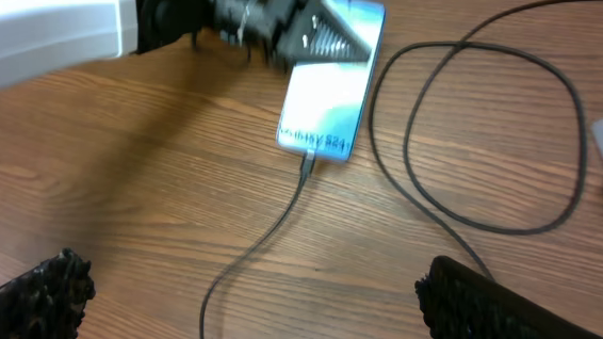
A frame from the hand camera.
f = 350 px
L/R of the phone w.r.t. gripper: right
